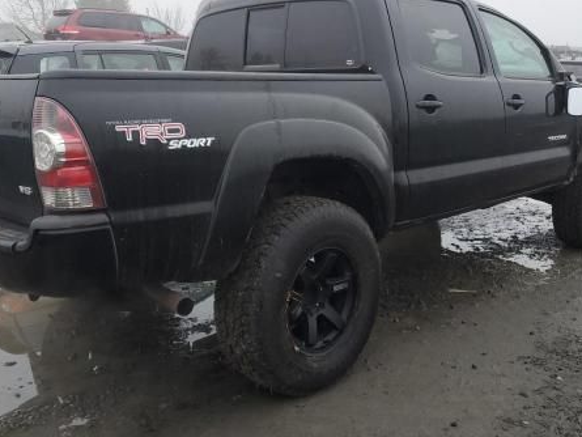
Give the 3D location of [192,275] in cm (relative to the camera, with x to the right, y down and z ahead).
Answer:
(-38, 22, 233)

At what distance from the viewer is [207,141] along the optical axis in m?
2.22

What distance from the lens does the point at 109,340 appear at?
10.6 feet

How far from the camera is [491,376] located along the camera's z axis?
115 inches

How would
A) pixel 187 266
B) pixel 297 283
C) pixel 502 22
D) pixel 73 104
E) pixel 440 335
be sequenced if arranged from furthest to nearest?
pixel 502 22
pixel 440 335
pixel 297 283
pixel 187 266
pixel 73 104

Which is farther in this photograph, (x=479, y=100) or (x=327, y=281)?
(x=479, y=100)

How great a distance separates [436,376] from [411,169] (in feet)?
3.39

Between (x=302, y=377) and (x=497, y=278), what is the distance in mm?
2146

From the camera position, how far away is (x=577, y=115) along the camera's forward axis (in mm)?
4412

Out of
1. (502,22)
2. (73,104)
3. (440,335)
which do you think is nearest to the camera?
(73,104)

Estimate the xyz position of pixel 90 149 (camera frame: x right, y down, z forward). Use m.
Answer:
(-0.67, -0.23, 1.96)

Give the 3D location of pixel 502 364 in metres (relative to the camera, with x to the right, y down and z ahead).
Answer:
(1.04, 0.71, 3.05)

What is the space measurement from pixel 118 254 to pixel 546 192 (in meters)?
3.58

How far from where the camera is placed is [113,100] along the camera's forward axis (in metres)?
2.00

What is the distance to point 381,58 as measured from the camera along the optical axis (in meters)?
2.99

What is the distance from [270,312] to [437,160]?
4.62 ft

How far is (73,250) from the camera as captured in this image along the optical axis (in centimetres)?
199

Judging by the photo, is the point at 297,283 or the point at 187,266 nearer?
the point at 187,266

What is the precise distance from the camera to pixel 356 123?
2.78 metres

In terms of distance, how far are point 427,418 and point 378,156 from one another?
1165mm

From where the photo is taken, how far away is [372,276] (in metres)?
2.87

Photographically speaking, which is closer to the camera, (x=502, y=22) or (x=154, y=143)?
(x=154, y=143)

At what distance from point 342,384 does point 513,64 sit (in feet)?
8.04
